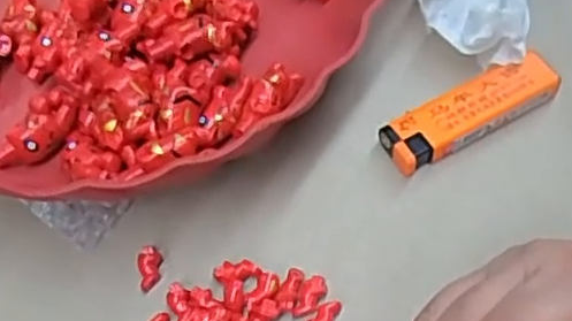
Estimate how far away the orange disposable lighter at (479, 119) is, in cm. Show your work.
Edges: (387, 154), (552, 68)
True size ≈ 8.0 cm
Size in the image = sqrt((552 - 387)^2 + (154 - 68)^2) = 186 px
Focal length ≈ 760 px
Distance = focal length * true size / size in the image = 760 * 8.0 / 186 = 32.7 cm
